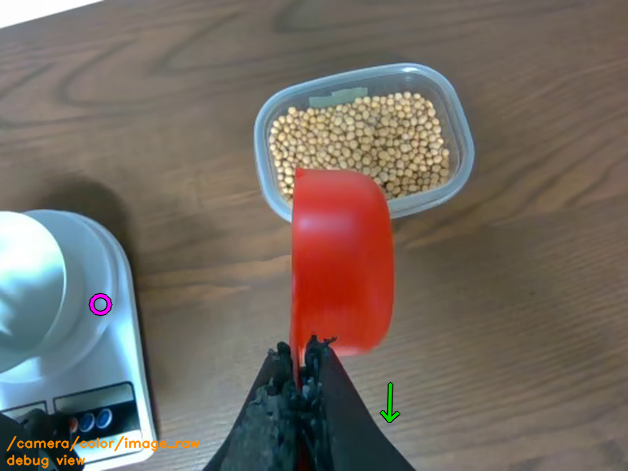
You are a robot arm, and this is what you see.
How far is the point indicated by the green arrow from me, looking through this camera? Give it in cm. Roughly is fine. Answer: The depth is 34 cm.
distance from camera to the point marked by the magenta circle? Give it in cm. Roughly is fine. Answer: Estimated at 33 cm.
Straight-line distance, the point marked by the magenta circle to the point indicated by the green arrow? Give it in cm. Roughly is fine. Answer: 25 cm or so.
